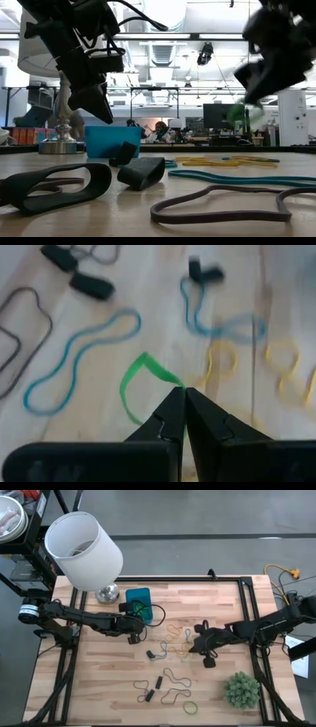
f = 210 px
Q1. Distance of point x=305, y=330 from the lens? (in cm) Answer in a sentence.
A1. Point x=305, y=330 sits 22.5 cm from the camera.

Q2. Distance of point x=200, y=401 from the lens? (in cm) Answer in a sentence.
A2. Point x=200, y=401 sits 8.6 cm from the camera.

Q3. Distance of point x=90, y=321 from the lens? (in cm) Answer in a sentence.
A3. Point x=90, y=321 sits 23.9 cm from the camera.

